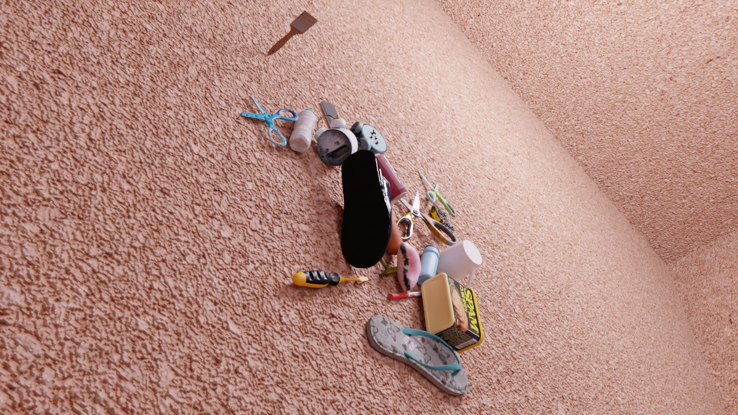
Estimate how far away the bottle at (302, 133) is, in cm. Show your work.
Edges: (311, 109), (296, 152)
Actual size across the line of sight: about 9.8 cm
Apparent size = sqrt((311 - 296)^2 + (152 - 109)^2) = 46 px
Focal length: about 530 px
Distance from the camera = focal length * actual size / apparent size = 530 * 9.8 / 46 = 112.9 cm
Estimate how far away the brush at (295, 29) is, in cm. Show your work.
Edges: (267, 54), (311, 15)
Actual size across the line of sight: about 13.5 cm
Apparent size = sqrt((311 - 267)^2 + (54 - 15)^2) = 59 px
Distance from the camera = focal length * actual size / apparent size = 530 * 13.5 / 59 = 121.3 cm
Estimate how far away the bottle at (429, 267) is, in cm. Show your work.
Edges: (428, 245), (421, 285)
Actual size across the line of sight: about 9.1 cm
Apparent size = sqrt((428 - 421)^2 + (285 - 245)^2) = 41 px
Distance from the camera = focal length * actual size / apparent size = 530 * 9.1 / 41 = 117.6 cm
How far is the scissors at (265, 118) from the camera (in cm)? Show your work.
Edges: (250, 97), (297, 117)
Actual size across the line of sight: about 10.6 cm
Apparent size = sqrt((297 - 250)^2 + (117 - 97)^2) = 51 px
Distance from the camera = focal length * actual size / apparent size = 530 * 10.6 / 51 = 110.2 cm
